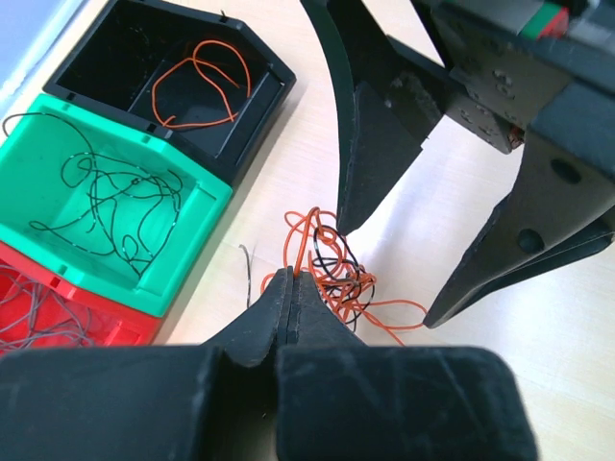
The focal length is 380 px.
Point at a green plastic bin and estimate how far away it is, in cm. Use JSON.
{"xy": [41, 146], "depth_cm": 32.8}
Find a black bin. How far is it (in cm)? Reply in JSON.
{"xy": [137, 38], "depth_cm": 37.5}
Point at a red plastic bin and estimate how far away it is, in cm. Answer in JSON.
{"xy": [116, 326], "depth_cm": 27.6}
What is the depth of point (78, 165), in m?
0.349
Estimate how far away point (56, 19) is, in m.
0.473
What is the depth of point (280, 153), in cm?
35.2
